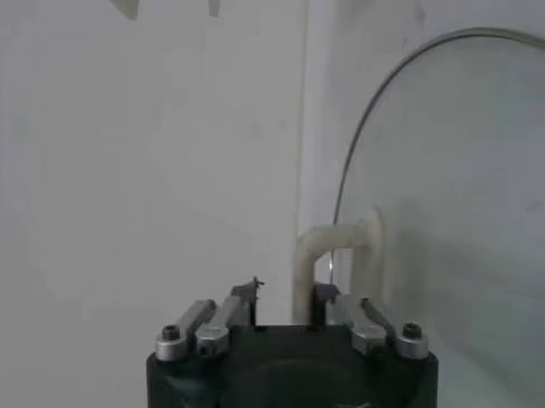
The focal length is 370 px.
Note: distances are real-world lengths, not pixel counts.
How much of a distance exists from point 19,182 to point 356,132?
1.439 feet

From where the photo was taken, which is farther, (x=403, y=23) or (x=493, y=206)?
(x=403, y=23)

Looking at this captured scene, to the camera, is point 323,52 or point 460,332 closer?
point 460,332

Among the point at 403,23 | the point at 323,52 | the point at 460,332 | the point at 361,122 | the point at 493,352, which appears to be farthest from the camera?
the point at 323,52

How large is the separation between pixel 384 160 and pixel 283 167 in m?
0.28

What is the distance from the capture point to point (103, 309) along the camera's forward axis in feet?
1.66

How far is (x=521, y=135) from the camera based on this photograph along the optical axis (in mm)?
150

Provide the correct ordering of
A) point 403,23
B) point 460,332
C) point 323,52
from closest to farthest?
1. point 460,332
2. point 403,23
3. point 323,52

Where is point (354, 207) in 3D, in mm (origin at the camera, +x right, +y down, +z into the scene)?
(72, 3, 321)

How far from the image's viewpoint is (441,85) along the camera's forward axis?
0.20m

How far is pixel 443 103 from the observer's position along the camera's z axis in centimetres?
20.2

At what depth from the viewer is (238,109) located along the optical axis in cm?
52.1

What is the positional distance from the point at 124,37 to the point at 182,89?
3.97 inches

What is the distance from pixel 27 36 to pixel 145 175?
0.23m

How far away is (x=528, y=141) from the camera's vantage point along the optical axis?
0.481 feet

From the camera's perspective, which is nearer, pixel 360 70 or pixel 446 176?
pixel 446 176

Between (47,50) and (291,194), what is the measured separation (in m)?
0.38

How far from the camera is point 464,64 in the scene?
0.19 meters

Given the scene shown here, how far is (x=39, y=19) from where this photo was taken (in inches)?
18.24

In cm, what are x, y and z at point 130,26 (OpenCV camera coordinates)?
(-19.2, -24.0, 48.5)

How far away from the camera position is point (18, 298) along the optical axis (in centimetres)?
48.3

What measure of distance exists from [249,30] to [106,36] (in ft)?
0.64

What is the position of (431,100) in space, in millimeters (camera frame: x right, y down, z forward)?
(92, -60, 214)
